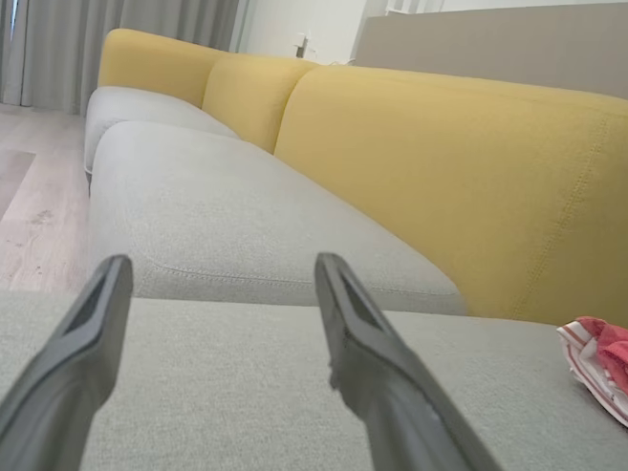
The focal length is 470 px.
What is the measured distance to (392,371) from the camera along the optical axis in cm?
7.6

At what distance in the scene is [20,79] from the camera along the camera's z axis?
2944mm

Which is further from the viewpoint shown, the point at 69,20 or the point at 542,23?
the point at 69,20

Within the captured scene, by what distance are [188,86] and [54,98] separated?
1.259m

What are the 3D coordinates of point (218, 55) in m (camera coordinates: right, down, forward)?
(-0.548, -1.043, 2.638)

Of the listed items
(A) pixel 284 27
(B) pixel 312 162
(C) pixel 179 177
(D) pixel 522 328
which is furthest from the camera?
(A) pixel 284 27

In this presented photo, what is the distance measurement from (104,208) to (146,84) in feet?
6.618

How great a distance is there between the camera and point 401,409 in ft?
0.234

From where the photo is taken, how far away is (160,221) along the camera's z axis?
65.9 centimetres

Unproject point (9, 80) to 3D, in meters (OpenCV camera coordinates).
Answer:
(-2.119, -1.098, 2.914)

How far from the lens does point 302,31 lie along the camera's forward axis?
2.373 m

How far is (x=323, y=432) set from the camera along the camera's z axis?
0.956 feet

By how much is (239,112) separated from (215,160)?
101.5cm

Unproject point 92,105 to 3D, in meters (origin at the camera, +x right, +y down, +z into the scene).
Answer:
(-1.003, -0.598, 1.980)

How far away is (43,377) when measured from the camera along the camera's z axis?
0.064 meters

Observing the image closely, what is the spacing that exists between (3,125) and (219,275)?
8.029 ft

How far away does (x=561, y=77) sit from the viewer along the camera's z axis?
114.4 centimetres

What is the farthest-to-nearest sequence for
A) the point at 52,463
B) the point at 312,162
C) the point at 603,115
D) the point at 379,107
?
the point at 312,162 → the point at 379,107 → the point at 603,115 → the point at 52,463

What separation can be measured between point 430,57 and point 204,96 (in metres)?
1.494

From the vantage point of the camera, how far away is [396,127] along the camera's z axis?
43.45 inches

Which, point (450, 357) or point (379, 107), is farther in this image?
point (379, 107)

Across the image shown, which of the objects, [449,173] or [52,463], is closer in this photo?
[52,463]

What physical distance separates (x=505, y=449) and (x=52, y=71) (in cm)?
359.4
